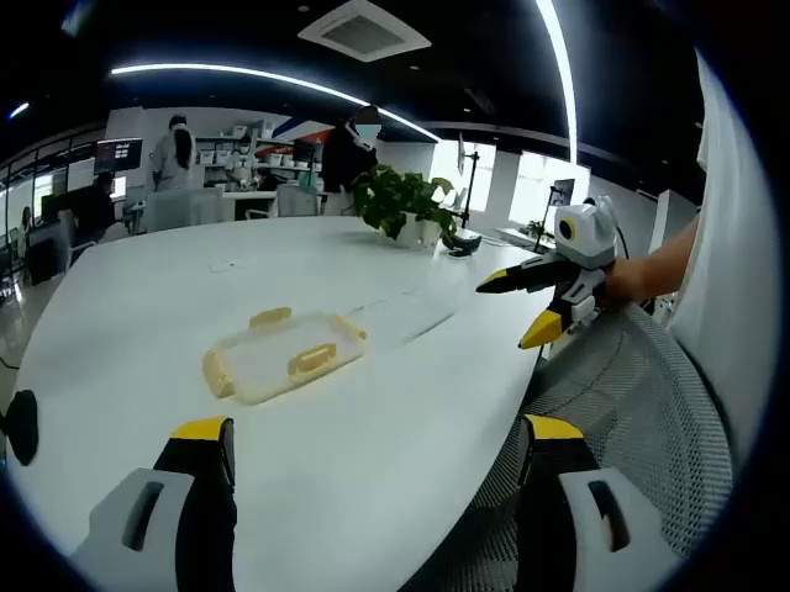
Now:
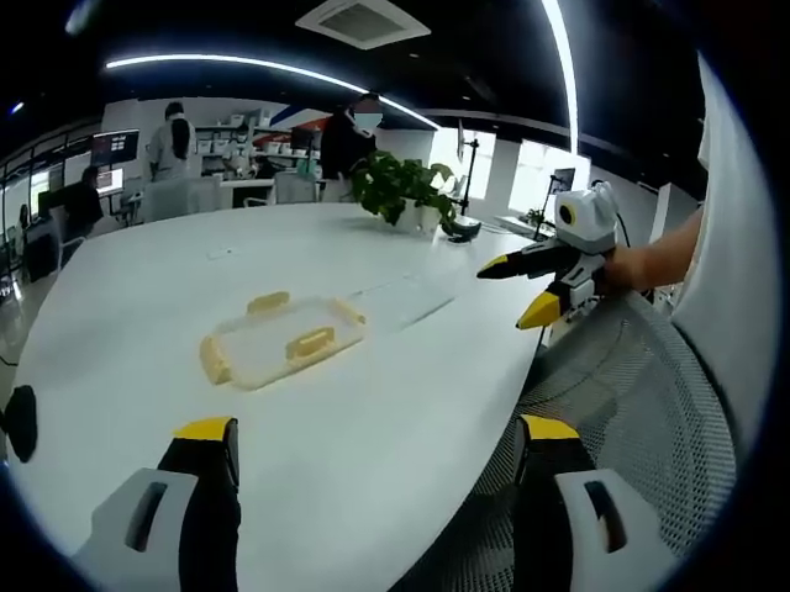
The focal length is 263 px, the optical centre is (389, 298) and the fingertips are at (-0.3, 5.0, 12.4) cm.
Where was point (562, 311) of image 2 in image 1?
[563, 329]
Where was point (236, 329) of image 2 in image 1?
[238, 344]
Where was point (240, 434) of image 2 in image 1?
[236, 436]
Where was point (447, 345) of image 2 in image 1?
[448, 361]
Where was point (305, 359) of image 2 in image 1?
[307, 374]
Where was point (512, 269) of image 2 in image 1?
[512, 283]
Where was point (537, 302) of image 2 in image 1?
[539, 322]
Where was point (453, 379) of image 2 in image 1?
[454, 394]
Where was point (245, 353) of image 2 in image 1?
[247, 367]
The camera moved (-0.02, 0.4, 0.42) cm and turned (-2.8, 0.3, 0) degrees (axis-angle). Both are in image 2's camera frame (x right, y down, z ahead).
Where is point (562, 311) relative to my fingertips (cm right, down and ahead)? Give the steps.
In image 1: (563, 329)
Lens distortion: too large to triangulate
Estimated depth: about 24.0 cm
Right of the camera: about 18.8 cm
Down from the camera: about 1.4 cm
Offset = (right, down, depth) - fingertips = (18.8, 1.4, 24.0) - (-0.3, 5.0, 12.4) = (19.1, -3.6, 11.6) cm
Between the fingers? no
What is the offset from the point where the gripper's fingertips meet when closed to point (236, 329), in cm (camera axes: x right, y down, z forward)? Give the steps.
In image 1: (238, 344)
Lens distortion: too large to triangulate
Estimated depth: about 28.4 cm
Right of the camera: about -19.0 cm
Down from the camera: about 3.8 cm
Offset = (right, down, depth) - fingertips = (-19.0, 3.8, 28.4) - (-0.3, 5.0, 12.4) = (-18.7, -1.2, 16.0) cm
Between the fingers? no
